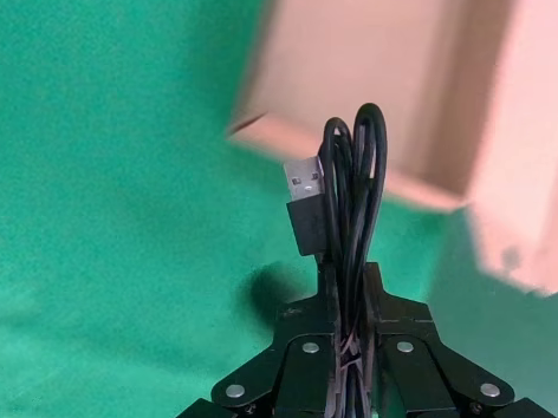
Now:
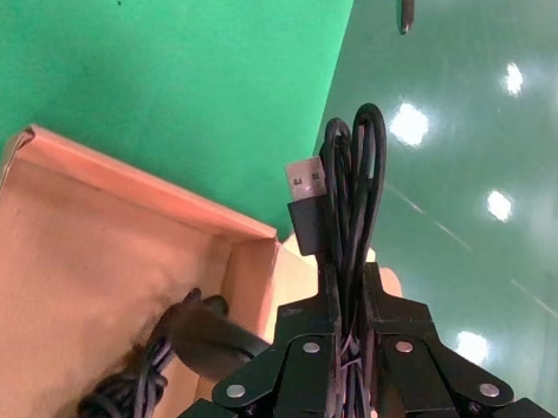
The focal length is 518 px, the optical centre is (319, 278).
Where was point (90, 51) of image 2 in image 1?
out of view
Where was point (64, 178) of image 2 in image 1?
out of view
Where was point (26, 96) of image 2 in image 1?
out of view
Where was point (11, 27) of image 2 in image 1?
out of view
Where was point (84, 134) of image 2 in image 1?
out of view
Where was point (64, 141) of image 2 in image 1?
out of view
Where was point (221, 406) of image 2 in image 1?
on the gripper
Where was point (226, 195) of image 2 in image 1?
out of view
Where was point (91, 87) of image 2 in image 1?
out of view
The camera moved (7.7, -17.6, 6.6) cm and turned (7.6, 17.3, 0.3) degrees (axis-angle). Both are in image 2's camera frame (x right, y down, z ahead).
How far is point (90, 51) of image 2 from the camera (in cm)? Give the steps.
In image 1: out of view, so can't triangulate
Estimated depth ≈ 33.7 cm
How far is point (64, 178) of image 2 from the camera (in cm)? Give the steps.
In image 1: out of view, so can't triangulate
Estimated depth ≈ 32.4 cm
